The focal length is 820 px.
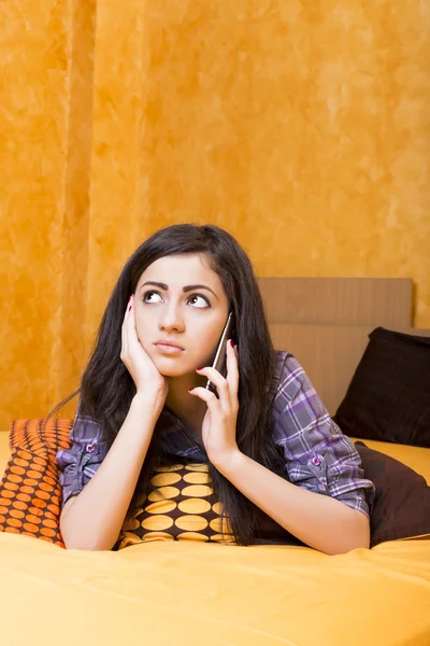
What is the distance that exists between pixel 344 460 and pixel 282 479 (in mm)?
159

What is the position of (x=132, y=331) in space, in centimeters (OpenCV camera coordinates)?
(-16, 2, 157)

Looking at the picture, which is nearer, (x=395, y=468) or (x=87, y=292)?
(x=395, y=468)

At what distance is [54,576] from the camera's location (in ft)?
3.81

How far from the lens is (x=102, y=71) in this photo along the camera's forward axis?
4.39 metres

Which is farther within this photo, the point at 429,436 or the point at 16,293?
the point at 16,293

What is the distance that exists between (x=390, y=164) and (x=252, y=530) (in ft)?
8.61

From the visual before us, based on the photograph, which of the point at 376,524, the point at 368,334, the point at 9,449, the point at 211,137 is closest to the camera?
the point at 376,524

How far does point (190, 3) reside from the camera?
14.6 ft

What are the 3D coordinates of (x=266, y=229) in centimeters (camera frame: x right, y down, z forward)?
(26, -47, 413)

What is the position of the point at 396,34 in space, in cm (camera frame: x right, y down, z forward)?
(83, -132, 374)

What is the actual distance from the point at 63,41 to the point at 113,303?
9.89 ft

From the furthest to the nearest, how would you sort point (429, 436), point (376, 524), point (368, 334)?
1. point (368, 334)
2. point (429, 436)
3. point (376, 524)

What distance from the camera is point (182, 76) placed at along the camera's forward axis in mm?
4445

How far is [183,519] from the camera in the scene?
1.50m

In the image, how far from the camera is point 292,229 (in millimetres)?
4039

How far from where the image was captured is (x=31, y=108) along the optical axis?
4.17 m

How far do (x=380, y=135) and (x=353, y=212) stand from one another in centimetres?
37

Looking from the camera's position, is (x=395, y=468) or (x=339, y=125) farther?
(x=339, y=125)

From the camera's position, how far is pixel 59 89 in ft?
14.0

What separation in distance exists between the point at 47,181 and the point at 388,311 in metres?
1.88

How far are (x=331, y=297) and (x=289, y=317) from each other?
238mm

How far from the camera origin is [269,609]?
1059 mm
